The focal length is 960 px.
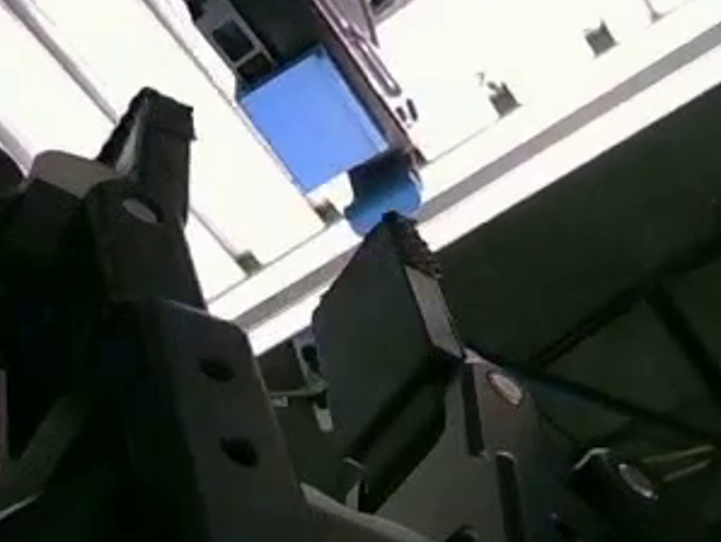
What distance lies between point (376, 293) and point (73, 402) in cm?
6.2

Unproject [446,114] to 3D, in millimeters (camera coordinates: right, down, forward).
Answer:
(32, -60, 375)

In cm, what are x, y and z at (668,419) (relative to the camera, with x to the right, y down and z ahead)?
(37.7, 18.5, 126.5)

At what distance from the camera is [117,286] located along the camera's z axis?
0.099m

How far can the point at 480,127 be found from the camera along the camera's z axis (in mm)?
379

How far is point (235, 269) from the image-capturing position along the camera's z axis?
40.1cm

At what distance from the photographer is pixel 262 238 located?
39.5cm

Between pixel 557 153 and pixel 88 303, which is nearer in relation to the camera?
pixel 88 303

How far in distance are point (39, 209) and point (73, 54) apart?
25.2cm

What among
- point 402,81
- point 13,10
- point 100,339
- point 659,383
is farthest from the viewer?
point 659,383

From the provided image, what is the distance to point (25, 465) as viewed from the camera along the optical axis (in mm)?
96

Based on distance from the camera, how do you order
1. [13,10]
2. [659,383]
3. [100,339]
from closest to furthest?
[100,339]
[13,10]
[659,383]

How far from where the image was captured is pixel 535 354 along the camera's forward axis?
150.3cm

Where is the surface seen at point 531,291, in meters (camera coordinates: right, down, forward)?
(0.241, 0.029, 1.447)

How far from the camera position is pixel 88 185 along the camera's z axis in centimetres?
11.8

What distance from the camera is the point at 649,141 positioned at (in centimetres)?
134.2

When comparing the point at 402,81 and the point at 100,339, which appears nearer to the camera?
the point at 100,339

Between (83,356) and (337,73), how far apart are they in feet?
0.342

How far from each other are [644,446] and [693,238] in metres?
0.368

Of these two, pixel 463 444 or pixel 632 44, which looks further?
pixel 632 44

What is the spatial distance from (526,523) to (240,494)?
32 millimetres

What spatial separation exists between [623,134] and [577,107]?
2.2cm

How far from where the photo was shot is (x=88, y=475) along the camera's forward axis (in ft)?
0.267
